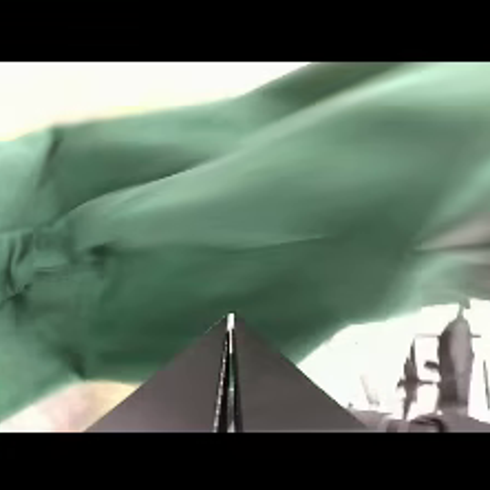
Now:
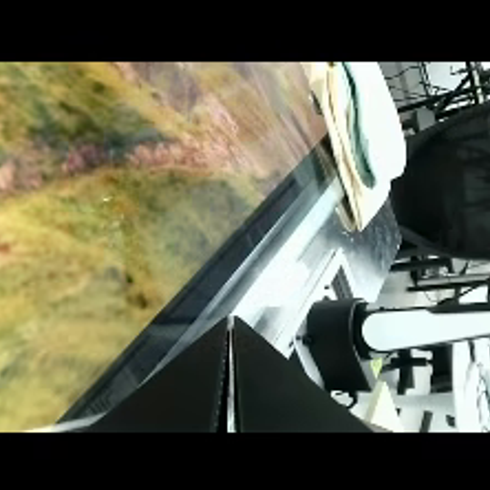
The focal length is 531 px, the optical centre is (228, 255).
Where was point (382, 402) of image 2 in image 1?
out of view
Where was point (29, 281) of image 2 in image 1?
out of view
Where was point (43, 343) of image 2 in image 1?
out of view
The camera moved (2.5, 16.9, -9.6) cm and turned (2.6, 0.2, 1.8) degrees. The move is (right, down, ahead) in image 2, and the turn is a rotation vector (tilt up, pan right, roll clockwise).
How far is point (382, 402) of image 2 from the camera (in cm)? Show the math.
Same point in image 1: out of view, so can't triangulate
Depth by eye ~ 92.4 cm
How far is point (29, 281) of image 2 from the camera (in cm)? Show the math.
Same point in image 1: out of view, so can't triangulate
Depth by eye ~ 45.2 cm
